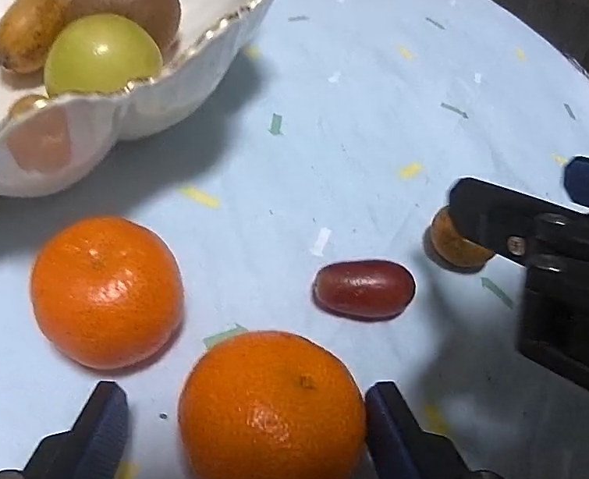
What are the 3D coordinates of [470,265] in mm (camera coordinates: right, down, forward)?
(66, 9, 171)

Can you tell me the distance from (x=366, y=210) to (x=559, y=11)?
1.156ft

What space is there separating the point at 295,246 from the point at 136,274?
0.217 feet

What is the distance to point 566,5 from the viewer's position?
357mm

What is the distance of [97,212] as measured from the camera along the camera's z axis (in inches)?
6.77

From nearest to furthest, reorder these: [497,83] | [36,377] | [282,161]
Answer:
[36,377] < [282,161] < [497,83]

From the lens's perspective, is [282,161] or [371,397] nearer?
[371,397]

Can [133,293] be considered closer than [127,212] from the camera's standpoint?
Yes

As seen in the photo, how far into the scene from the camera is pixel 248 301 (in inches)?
6.16

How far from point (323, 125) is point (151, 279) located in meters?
0.124

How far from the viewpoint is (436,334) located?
157 mm

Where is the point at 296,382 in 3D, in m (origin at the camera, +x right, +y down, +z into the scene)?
(0.001, 0.032, 0.105)

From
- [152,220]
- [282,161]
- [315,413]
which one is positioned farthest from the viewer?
[282,161]

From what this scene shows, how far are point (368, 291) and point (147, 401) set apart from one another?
0.251ft

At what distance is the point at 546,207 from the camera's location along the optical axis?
0.109 m

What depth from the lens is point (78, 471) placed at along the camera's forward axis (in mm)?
78

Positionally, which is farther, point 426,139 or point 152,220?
point 426,139

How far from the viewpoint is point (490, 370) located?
5.91 inches

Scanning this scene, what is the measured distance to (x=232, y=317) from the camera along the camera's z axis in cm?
15.2

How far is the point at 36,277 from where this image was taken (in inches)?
4.71

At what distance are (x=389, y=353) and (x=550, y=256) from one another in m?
0.079

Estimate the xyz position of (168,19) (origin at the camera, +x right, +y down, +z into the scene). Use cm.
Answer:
(-5.6, -10.3, 20.0)

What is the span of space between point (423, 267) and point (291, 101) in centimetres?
10.6
